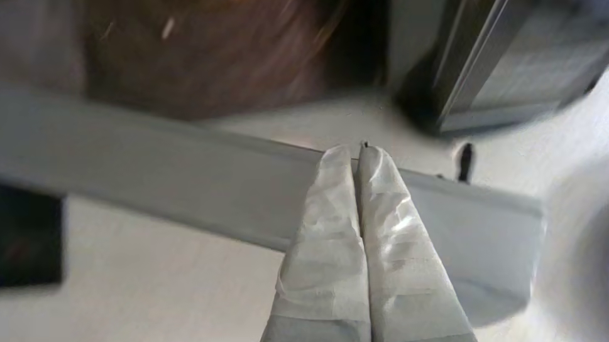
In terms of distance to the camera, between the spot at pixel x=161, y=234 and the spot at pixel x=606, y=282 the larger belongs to the spot at pixel x=161, y=234.
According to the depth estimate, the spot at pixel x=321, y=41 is 368 mm from the camera.
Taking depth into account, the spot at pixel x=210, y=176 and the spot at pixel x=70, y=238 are 361 mm apart.
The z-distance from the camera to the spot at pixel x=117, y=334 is 408 mm.
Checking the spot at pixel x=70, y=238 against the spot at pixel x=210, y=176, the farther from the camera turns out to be the spot at pixel x=70, y=238.
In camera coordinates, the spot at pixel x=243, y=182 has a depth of 141 mm.
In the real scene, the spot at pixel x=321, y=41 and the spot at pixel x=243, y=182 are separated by 259 mm, point to point.
